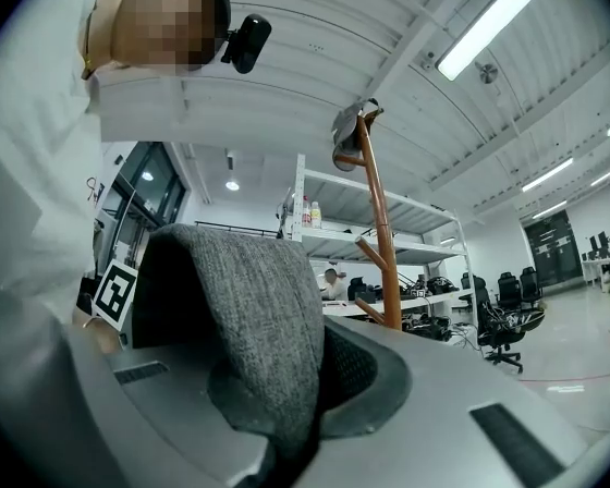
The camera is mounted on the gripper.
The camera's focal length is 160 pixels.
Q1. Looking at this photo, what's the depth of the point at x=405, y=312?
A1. 279.5 centimeters.

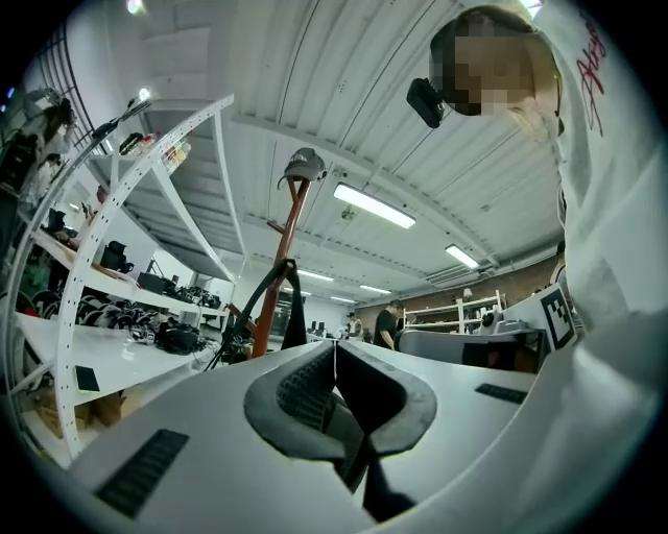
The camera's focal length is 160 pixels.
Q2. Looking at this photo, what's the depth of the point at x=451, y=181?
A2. 163.9 centimeters.

